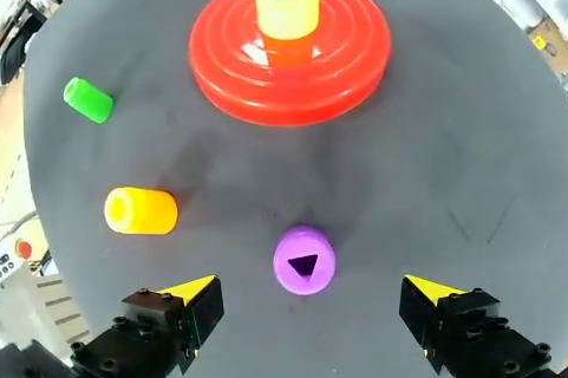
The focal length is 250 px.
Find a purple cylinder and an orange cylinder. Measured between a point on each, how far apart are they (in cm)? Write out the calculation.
Purple cylinder: at (304, 256), depth ≈ 11.6 cm
Orange cylinder: at (134, 212), depth ≈ 11.5 cm
Gap in the image plane ≈ 10.2 cm
Depth gap = 11.6 - 11.5 = 0.1 cm
Distance = sqrt(gap in the image plane^2 + depth gap^2) = sqrt(10.2^2 + 0.1^2) = 10.2 cm
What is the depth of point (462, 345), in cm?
5.9
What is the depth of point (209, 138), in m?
0.172
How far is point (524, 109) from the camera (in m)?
0.194
